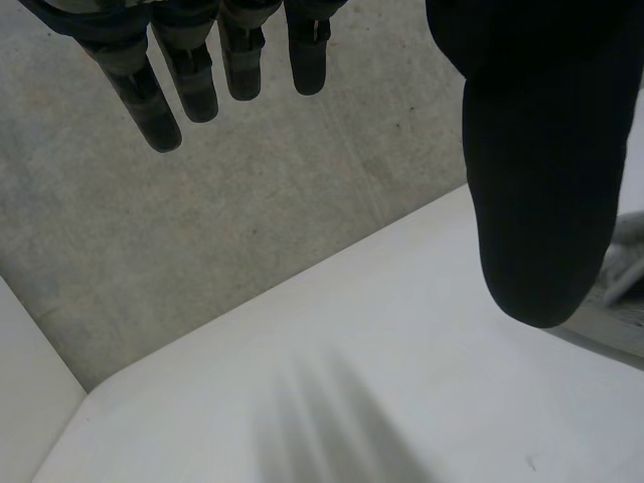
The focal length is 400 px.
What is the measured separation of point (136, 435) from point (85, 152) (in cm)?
41.2

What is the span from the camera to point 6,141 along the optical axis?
22.00 inches

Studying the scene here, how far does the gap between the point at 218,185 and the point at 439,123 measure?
1.334 ft

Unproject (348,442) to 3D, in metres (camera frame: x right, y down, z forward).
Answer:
(0.018, 0.137, 0.272)

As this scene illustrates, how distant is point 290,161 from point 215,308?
0.277 metres

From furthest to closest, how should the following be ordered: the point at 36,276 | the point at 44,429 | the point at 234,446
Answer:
the point at 36,276
the point at 44,429
the point at 234,446

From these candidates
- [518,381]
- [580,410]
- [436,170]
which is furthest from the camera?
[436,170]

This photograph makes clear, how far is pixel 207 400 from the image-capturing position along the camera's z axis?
1.338ft

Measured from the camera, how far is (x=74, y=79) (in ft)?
1.861

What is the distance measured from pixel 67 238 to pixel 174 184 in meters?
0.178

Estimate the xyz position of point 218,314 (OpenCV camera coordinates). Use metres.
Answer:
(-0.176, 0.118, 0.667)

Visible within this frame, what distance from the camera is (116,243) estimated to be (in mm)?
613

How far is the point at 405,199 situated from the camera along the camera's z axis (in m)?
0.721

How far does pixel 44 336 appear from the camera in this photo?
1.983ft

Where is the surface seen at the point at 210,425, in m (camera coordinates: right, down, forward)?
(-0.104, 0.167, 0.363)

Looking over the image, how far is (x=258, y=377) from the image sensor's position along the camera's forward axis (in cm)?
40.7

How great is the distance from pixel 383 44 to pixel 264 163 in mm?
289

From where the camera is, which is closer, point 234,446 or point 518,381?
point 518,381

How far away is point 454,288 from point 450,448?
200mm

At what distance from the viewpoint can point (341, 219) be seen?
697 mm

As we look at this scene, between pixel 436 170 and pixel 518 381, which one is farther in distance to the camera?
pixel 436 170

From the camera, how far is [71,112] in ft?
1.879

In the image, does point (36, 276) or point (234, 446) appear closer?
point (234, 446)
